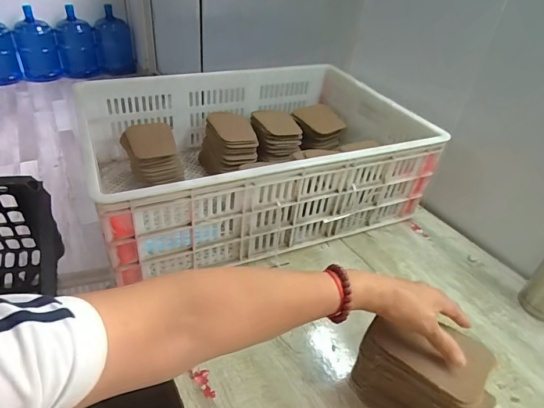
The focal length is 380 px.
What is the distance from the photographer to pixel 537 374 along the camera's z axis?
539mm

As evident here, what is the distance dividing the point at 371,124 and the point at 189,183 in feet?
1.770

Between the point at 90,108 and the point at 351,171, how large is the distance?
1.816 ft

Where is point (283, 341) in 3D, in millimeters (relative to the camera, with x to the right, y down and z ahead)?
(16, 193, 530)

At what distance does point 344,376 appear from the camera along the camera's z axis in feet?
1.650

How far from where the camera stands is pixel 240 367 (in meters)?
0.494

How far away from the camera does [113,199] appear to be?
0.455 meters

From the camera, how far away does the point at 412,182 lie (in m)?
0.739

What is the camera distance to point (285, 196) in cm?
60.6

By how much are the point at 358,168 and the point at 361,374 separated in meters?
0.315

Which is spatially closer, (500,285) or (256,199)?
(256,199)

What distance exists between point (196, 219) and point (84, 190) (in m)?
1.480

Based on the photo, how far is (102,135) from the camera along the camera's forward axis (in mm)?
820

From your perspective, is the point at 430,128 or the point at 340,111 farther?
the point at 340,111

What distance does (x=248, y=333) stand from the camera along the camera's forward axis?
1.067 feet

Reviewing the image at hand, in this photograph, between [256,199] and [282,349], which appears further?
[256,199]

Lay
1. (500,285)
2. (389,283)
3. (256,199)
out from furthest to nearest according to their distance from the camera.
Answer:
1. (500,285)
2. (256,199)
3. (389,283)

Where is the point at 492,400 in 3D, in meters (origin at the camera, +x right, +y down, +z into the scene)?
(0.265, 0.237, 0.470)

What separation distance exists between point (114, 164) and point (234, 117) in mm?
309

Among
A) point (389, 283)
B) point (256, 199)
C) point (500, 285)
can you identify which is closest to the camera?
point (389, 283)

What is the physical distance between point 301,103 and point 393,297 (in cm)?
72.0

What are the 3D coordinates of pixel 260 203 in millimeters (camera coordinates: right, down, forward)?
(-19, -1, 594)

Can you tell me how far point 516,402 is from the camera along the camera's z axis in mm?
503
